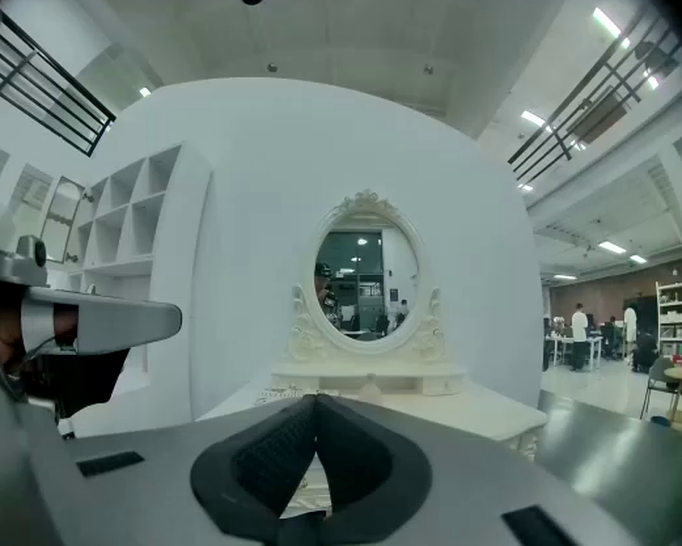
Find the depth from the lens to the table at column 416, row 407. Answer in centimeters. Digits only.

54.0

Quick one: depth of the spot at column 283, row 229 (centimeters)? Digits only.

87.7

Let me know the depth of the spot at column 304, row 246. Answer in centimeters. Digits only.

85.9

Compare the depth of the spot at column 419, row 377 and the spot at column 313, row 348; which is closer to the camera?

spot at column 419, row 377

